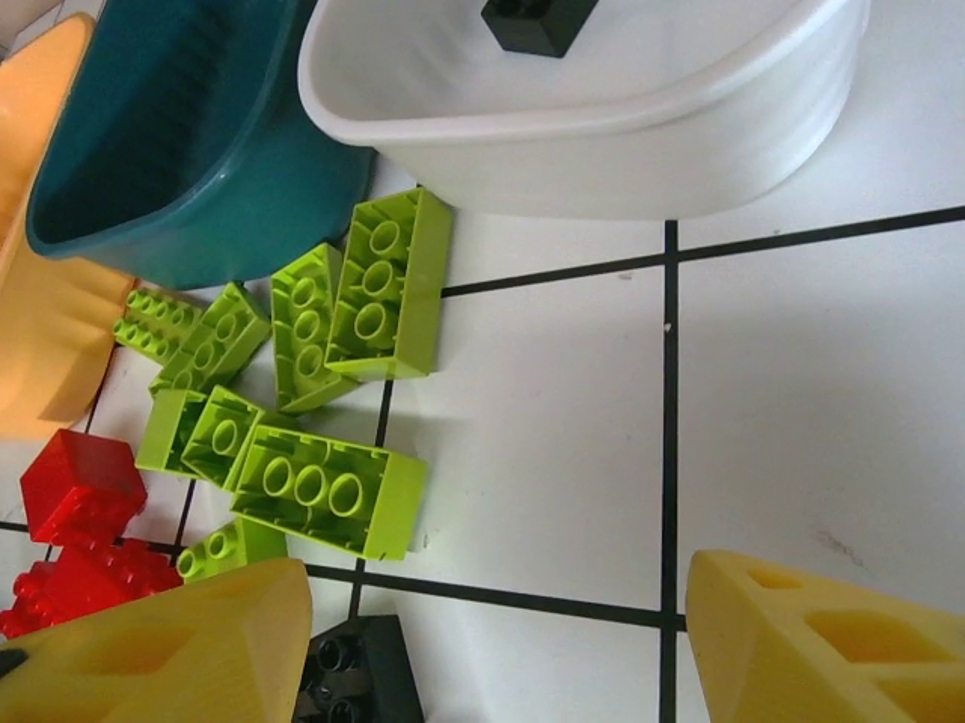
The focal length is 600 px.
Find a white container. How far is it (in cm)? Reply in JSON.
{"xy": [682, 106], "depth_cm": 11.5}
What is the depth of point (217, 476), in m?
0.215
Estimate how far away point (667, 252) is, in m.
0.177
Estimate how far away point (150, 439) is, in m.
0.225
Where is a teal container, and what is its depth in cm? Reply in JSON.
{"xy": [235, 158], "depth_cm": 19.2}
